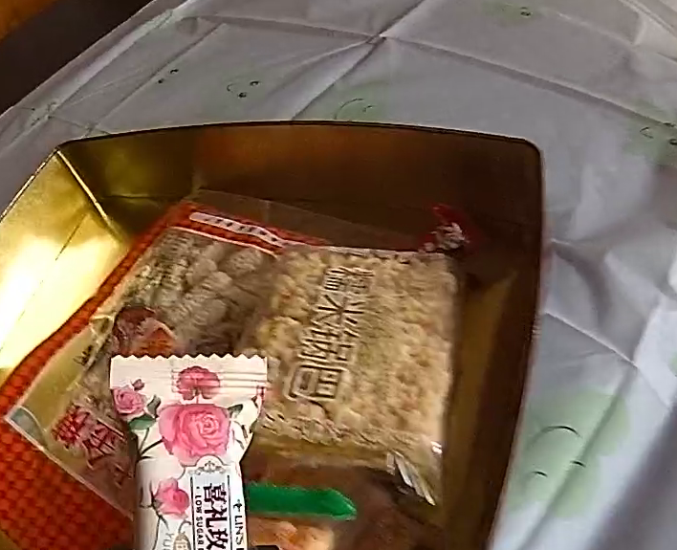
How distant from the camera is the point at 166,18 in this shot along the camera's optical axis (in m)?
0.539

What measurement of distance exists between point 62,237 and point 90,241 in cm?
1.8

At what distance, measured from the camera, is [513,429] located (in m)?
0.161

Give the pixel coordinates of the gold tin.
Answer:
(506, 427)

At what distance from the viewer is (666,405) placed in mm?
213

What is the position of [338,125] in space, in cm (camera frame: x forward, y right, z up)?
(27.2, 0.3, 7.0)

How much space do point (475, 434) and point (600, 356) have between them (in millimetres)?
64

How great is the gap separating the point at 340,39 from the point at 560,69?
0.162 meters

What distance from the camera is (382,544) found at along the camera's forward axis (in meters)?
0.164

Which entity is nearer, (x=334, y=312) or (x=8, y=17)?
(x=334, y=312)

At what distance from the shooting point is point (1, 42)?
70.2 cm

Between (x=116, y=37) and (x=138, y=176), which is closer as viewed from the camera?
(x=138, y=176)

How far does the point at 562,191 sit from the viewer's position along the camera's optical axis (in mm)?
286

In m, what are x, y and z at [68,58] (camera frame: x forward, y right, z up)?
(0.562, -0.272, 0.249)

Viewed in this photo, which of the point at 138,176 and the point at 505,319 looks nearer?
the point at 505,319

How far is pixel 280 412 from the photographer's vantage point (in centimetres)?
17.5

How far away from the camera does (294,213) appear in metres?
0.291

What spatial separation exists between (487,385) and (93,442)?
168 mm
